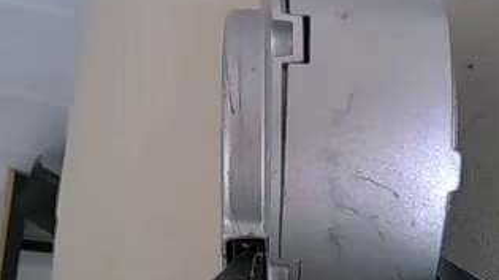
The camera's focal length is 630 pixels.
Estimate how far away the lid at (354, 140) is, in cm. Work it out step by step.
Real span ≈ 3.3 cm
Edge pixels: (222, 140), (455, 140)
Span in the image = 455 - 222 = 233 px
Depth = focal length * real span / span in the image = 630 * 3.3 / 233 = 8.9 cm
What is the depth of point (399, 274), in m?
0.086
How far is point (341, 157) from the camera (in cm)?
8.3
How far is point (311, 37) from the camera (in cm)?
8.4
